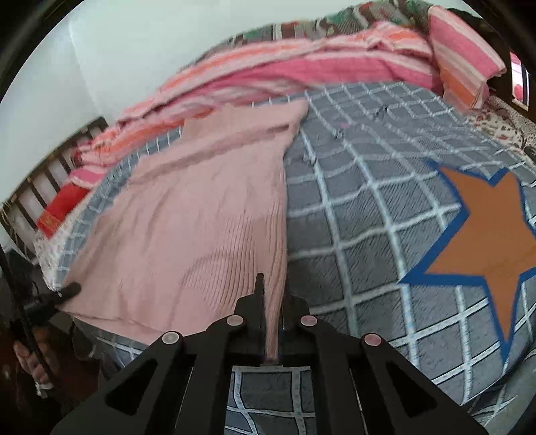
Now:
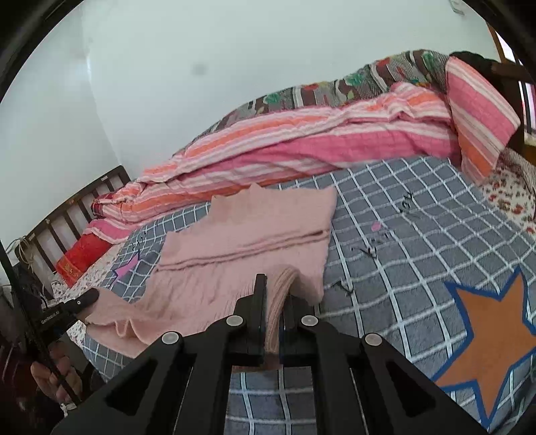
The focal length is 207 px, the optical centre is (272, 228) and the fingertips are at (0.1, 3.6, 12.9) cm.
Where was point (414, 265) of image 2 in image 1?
[387, 145]
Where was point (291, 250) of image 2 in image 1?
[255, 143]
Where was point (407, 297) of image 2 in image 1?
[378, 164]
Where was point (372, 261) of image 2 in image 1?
[337, 143]
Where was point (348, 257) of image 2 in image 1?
[314, 144]
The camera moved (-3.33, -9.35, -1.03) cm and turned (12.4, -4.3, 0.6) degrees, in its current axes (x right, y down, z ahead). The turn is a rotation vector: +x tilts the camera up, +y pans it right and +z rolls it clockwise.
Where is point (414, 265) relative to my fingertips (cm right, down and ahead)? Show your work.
Match in image 1: (387, 145)
Lens distortion: too large to triangulate
Estimated depth ~ 20.0 cm
Right of the camera ~ 16.9 cm
Down from the camera ~ 4.4 cm
Offset = (right, down, depth) - fingertips = (16.9, 4.4, 20.0) - (0.1, 3.6, 12.9) = (16.8, 0.8, 7.1) cm
Between the fingers? no
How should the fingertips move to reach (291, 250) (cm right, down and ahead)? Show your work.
Match in image 1: (255, 143)
Lens distortion: too large to triangulate
Estimated depth ~ 31.3 cm
Right of the camera = (x - centre x) * depth / focal length = (291 - 272) * 31.3 / 207 = 2.9 cm
Down from the camera = (y - centre y) * depth / focal length = (250 - 228) * 31.3 / 207 = 3.3 cm
Offset = (right, down, depth) - fingertips = (2.9, 3.3, 31.3) - (0.1, 3.6, 12.9) = (2.8, -0.3, 18.4) cm
Between the fingers? no
